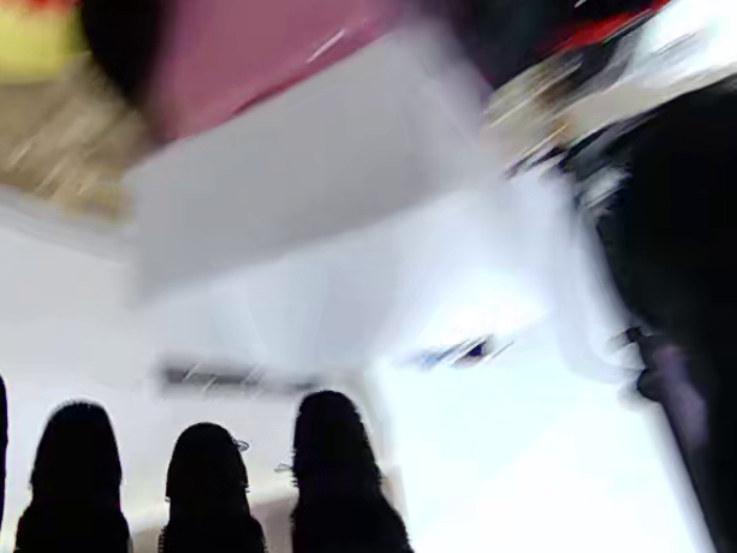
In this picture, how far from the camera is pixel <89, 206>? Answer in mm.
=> approx. 678mm
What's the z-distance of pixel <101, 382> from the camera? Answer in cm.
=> approx. 57.1cm
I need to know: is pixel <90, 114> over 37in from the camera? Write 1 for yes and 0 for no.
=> 0
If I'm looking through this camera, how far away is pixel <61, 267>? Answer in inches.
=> approx. 24.0in
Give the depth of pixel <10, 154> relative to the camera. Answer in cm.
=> approx. 54.3cm
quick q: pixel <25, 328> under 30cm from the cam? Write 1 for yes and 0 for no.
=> 0
